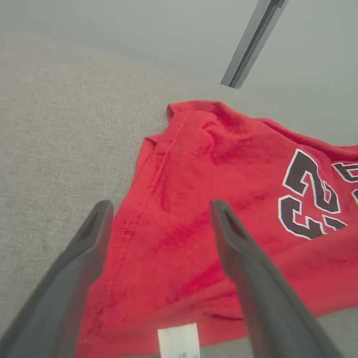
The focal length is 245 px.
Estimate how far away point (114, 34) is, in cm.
63.3
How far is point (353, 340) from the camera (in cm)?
18.9
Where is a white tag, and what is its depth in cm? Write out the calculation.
Pixel: (179, 340)
Edges: (159, 344), (198, 340)
Apparent span = √((198 - 159)² + (344 - 340)²) = 39 px
Actual span ≈ 2.5 cm
Distance = focal length × actual span / apparent span = 245 × 2.5 / 39 = 15.7 cm
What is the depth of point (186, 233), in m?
0.185
